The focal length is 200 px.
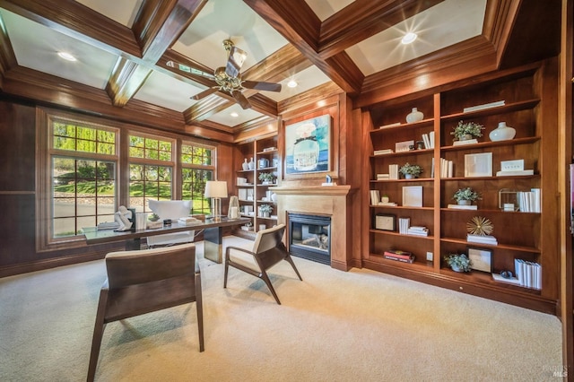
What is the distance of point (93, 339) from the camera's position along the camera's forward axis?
4.25 feet

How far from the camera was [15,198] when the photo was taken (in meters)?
2.93

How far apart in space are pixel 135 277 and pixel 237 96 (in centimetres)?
229

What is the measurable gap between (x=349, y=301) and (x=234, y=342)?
1.25 metres

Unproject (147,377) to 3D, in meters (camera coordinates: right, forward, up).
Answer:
(-0.89, 1.30, -1.19)

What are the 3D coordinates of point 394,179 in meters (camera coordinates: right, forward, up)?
(1.57, 2.99, 0.16)

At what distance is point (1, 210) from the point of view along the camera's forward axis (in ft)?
9.29

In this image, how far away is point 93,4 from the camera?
1.80m

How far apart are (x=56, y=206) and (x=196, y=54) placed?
3372 mm

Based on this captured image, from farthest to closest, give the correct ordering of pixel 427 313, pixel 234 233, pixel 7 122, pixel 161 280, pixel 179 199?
pixel 234 233, pixel 179 199, pixel 7 122, pixel 427 313, pixel 161 280

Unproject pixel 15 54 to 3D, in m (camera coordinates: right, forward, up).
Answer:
(-3.32, 2.50, 1.67)

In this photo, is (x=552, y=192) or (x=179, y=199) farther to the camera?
(x=179, y=199)

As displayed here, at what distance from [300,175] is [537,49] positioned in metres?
2.94

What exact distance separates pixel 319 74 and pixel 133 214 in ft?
10.4

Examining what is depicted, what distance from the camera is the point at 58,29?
6.04ft

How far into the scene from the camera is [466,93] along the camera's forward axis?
2729 mm

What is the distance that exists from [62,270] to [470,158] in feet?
19.6

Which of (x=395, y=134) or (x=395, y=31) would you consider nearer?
(x=395, y=31)

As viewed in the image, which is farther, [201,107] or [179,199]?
[179,199]

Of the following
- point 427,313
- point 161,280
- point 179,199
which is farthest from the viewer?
point 179,199

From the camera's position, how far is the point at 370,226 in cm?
330

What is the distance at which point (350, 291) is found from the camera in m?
2.44

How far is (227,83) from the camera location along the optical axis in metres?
2.51
